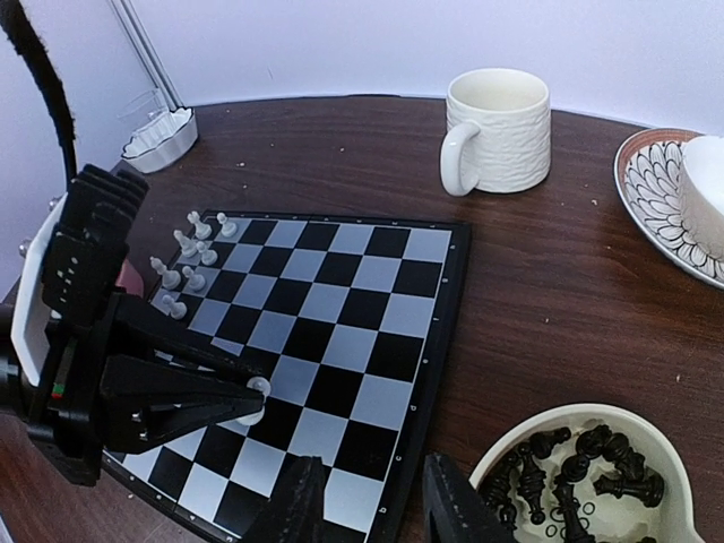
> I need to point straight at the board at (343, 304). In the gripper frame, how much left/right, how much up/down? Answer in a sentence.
To center the board at (343, 304) on the tool axis, the gripper moves 2.0 centimetres to the left and 4.7 centimetres down.
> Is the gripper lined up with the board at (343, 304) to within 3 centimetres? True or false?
false
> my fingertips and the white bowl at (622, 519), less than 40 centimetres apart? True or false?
true
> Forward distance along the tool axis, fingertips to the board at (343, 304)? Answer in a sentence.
Counting only the direction the gripper points, the board at (343, 304) is ahead of the jaw tips by 17.9 centimetres.
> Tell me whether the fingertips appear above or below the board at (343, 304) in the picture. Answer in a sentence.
The fingertips appear below the board at (343, 304) in the picture.
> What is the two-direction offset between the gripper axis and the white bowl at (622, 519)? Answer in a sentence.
Aligning the claw with the white bowl at (622, 519) in the end effector's frame takes 14.0 centimetres to the right and 10.0 centimetres down.
